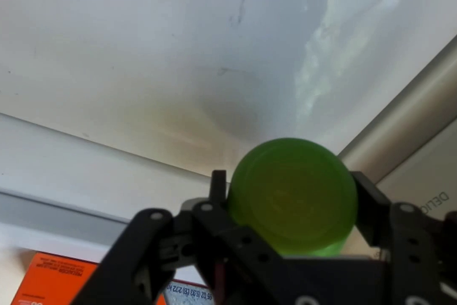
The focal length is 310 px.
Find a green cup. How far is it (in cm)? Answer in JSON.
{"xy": [293, 198], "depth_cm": 14.1}
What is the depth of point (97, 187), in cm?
27.4
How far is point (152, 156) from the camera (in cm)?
24.6
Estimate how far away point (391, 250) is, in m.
0.091
